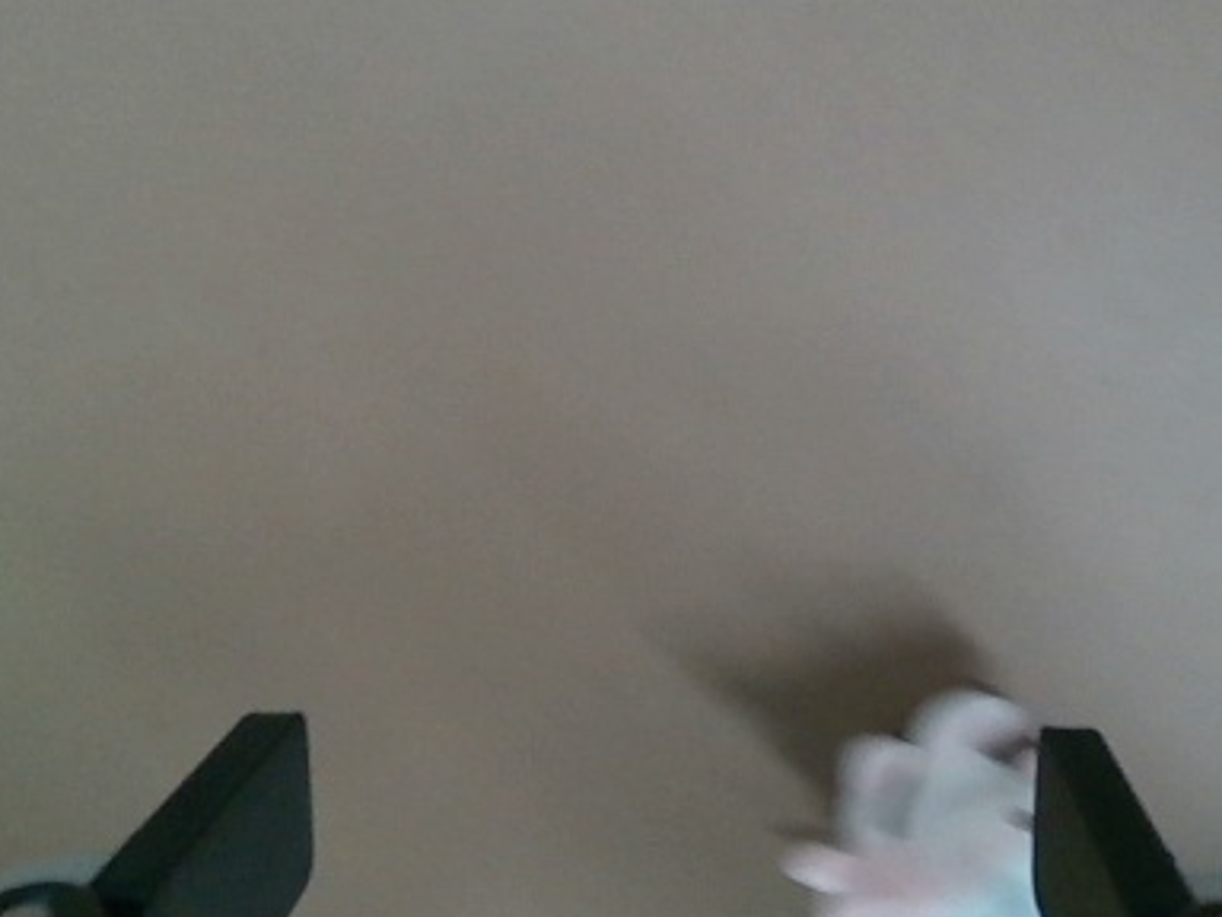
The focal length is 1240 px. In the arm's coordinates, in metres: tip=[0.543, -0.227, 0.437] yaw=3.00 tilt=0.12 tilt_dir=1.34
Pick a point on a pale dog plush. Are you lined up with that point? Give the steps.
Pale dog plush: pixel (949, 893)
Spot straight below the gripper: (737, 278)
Error right in the picture ~ 0.091 m
Error up in the picture ~ -0.270 m
Picture right, in the arm's axes = (cos(yaw), sin(yaw)) = (cos(3.00), sin(3.00)) = (-0.990, 0.141)
Picture up, in the arm's axes = (-sin(yaw), cos(yaw)) = (-0.141, -0.990)
Move = error right * picture right + error up * picture up = 0.091 * (-0.990, 0.141) + (-0.270) * (-0.141, -0.990) = (-0.052, 0.280) m
Target = tip + move = (0.543, -0.227) + (-0.052, 0.280) = (0.491, 0.053) m
Distance to move = sqrt((-0.052)**2 + 0.280**2) = 0.285 m
Lined up (within 0.02 m)? 0.285 >= 0.02, so no
